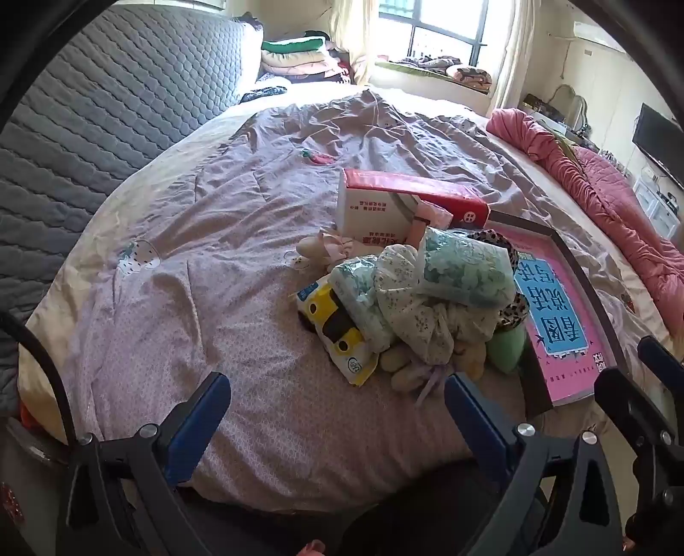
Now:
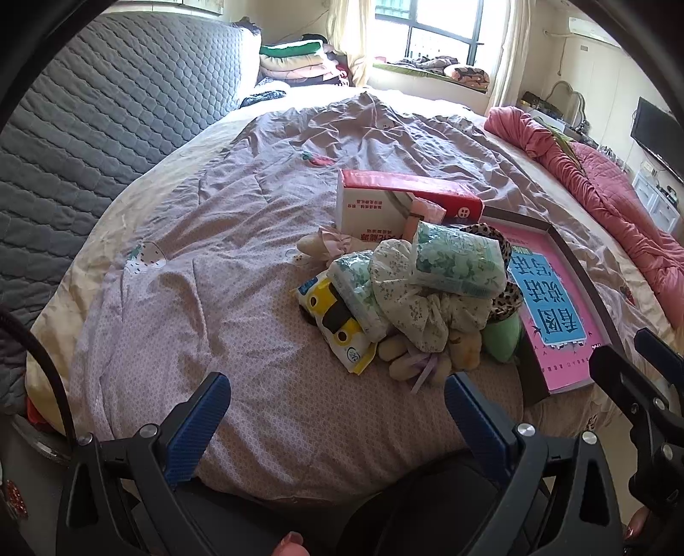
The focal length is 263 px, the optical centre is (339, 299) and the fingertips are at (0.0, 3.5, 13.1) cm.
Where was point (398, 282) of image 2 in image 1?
[404, 291]
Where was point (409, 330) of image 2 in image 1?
[414, 342]
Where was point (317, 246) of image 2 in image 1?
[318, 249]
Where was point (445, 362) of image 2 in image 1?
[448, 371]
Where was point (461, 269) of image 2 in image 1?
[471, 279]
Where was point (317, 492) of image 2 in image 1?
[316, 504]
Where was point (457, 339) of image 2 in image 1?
[462, 351]
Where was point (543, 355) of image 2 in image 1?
[546, 365]
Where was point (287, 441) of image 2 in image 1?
[284, 454]
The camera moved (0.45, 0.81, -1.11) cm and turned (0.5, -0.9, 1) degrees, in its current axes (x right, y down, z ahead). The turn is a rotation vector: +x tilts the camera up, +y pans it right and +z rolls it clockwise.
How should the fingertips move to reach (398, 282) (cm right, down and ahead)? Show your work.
Same point in image 1: (404, 291)
Lens distortion: small
Without the rotation = (404, 291) rotated by (-0.5, 0.9, -1) degrees = (408, 292)
Disparity in x = 408 − 398 = 10 px
Pixels from centre = 408 − 339 = 69 px
Depth = (focal length × move right − pixels from centre × move ahead) ÷ disparity = (263 × 0.45 − 69 × (-1.11)) ÷ 10 = (118.35 − (-76.59)) ÷ 10 = 194.94 ÷ 10 = 19.5 cm
Right of the camera = (x − centre x) × depth ÷ focal length = (398 − 339) × 19.5 ÷ 263 = 4.4 cm
Down from the camera = (y − centre y) × depth ÷ focal length = (282 − 299) × 19.5 ÷ 263 = -1.3 cm
Offset = (right, down, depth) − fingertips = (4.4, -1.3, 19.5) − (0.0, 3.5, 13.1) = (4.4, -4.8, 6.4) cm
Between the fingers? no
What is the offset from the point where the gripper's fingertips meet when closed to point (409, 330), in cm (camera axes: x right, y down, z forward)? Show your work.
Same point in image 1: (414, 342)
Lens distortion: small
Without the rotation = (414, 342) rotated by (-0.5, 0.9, -1) degrees = (419, 343)
Disparity in y = 343 − 330 = 13 px
Pixels from centre = 343 − 299 = 44 px
Depth = (focal length × move down − pixels from centre × move ahead) ÷ disparity = (263 × 0.81 − 44 × (-1.11)) ÷ 13 = (213.03 − (-48.84)) ÷ 13 = 261.87 ÷ 13 = 20.1 cm
Right of the camera ≈ 5.5 cm
Down from the camera ≈ 2.5 cm
Offset = (right, down, depth) − fingertips = (5.5, 2.5, 20.1) − (0.0, 3.5, 13.1) = (5.5, -1.0, 7.0) cm
Between the fingers? no
